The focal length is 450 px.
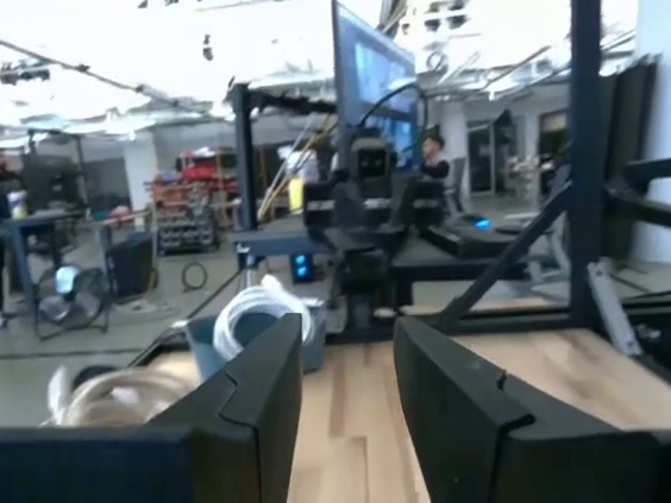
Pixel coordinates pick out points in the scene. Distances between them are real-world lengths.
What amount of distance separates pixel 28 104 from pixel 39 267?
1977 mm

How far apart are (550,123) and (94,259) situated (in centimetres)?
447.3

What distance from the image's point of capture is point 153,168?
4.593 metres

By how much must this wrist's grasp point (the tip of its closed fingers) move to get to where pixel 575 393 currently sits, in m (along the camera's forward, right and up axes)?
(0.453, 0.287, -0.152)

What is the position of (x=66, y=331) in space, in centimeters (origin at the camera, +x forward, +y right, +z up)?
(300.2, -186.7, -55.7)

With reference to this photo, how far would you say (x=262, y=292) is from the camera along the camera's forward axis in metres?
0.700

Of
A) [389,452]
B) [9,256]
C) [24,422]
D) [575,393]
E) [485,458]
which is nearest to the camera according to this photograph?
[485,458]

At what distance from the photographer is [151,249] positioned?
359.9 cm

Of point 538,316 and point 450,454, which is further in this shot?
point 538,316

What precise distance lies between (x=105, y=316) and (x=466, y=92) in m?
3.949

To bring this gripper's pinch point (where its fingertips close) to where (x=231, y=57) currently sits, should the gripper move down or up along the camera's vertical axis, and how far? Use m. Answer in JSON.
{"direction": "up", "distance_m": 1.987}

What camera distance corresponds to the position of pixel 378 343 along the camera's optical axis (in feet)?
2.463

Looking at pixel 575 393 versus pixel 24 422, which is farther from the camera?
pixel 24 422

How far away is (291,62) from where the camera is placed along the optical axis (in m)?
4.617

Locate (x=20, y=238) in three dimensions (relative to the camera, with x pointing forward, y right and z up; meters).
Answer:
(3.120, -2.287, 0.097)

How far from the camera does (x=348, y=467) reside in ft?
1.454

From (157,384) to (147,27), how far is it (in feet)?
15.813

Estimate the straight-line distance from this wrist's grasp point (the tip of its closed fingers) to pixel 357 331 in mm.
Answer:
659

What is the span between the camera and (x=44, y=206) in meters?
3.454

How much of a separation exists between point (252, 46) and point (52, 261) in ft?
9.167

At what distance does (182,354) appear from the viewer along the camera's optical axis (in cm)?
73.8

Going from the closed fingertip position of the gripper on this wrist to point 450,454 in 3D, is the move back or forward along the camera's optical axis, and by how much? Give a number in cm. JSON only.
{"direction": "back", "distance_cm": 3.4}

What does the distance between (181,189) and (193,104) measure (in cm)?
88.8

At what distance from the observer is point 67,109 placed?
4357mm

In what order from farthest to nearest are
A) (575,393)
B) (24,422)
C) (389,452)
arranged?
(24,422) > (575,393) > (389,452)

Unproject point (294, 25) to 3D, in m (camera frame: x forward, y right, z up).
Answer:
(4.512, -0.419, 2.260)

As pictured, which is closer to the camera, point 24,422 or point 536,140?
point 24,422
